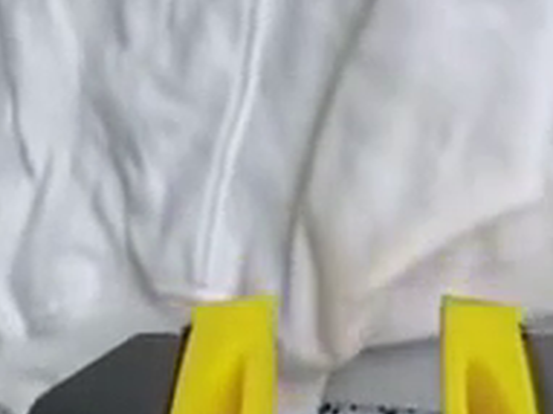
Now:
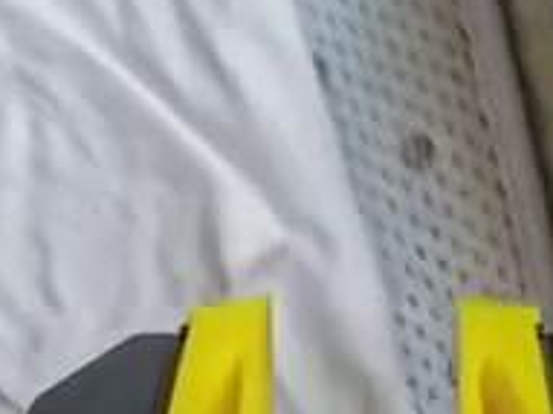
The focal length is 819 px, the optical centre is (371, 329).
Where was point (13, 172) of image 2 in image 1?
out of view
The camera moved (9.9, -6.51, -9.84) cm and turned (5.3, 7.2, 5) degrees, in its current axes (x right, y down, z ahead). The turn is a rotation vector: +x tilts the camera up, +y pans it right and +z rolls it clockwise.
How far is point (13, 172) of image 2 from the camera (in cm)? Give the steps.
Same point in image 1: out of view, so can't triangulate
Depth ≈ 29.8 cm
